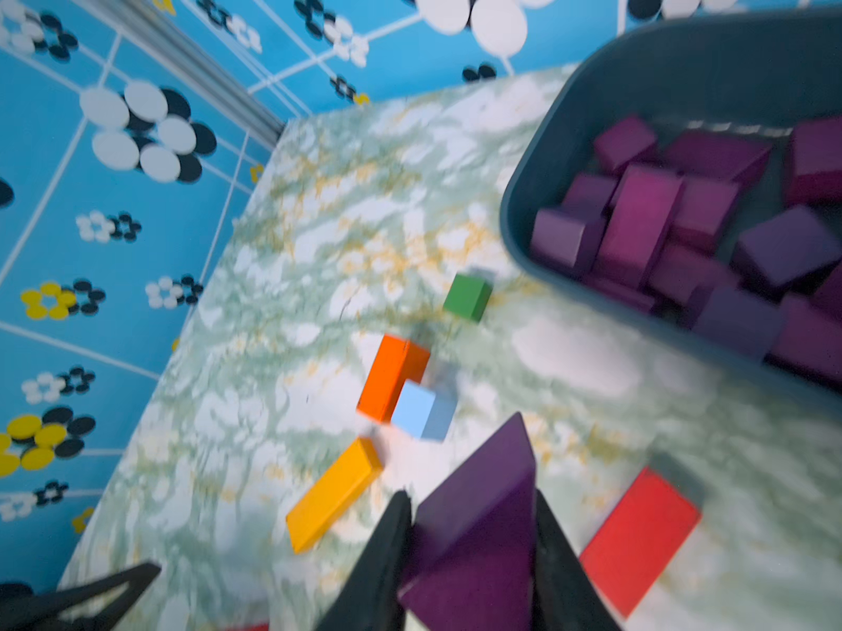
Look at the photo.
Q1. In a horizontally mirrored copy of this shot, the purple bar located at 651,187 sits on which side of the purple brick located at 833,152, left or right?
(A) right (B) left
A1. (A) right

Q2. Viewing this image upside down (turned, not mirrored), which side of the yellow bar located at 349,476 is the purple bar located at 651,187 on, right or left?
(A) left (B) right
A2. (A) left

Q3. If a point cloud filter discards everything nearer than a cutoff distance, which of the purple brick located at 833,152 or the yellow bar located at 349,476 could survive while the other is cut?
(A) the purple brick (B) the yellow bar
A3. (B) the yellow bar

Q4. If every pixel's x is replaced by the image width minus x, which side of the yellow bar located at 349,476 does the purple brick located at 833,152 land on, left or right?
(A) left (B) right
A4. (A) left

